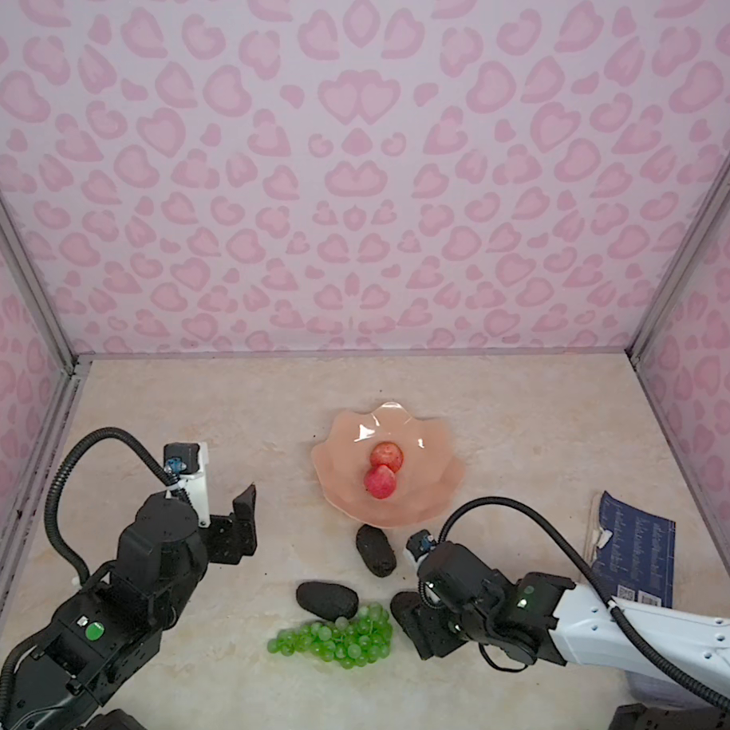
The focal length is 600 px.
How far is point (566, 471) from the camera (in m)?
1.048
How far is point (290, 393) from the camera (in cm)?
118.1
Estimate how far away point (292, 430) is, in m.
1.112
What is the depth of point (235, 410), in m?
1.151
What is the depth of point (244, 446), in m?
1.096
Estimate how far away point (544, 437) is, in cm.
109.7
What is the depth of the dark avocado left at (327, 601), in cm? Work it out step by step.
Actual size ≈ 9.4 cm
Edges: (296, 593), (358, 609)
Size in the image = √((358 - 296)² + (609 - 593)²) = 64 px
Distance = focal length × actual size / size in the image = 600 × 9.4 / 64 = 88.1 cm
